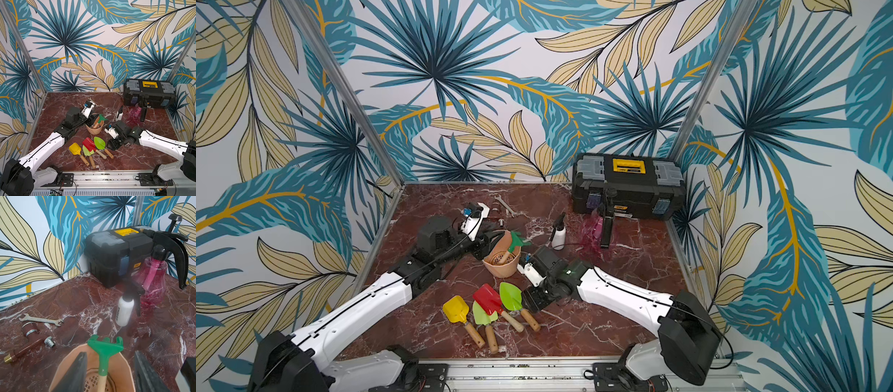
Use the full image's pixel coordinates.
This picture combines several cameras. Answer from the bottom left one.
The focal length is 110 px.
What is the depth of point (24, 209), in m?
0.343
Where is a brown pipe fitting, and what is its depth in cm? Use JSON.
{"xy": [28, 343], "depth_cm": 30.8}
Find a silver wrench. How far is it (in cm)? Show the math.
Pixel: (40, 319)
Edges: (23, 317), (63, 322)
Size in pixels = √((63 − 23)² + (322 − 317)²) = 40 px
True size ≈ 13.4 cm
Depth = focal length × true size ÷ size in pixels = 110 × 13.4 ÷ 40 = 36.9 cm
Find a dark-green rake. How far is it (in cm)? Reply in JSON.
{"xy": [105, 348], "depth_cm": 21.6}
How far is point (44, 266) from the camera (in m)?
0.464
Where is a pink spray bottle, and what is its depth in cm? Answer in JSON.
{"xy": [153, 277], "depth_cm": 38.2}
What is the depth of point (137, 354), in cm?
8.9
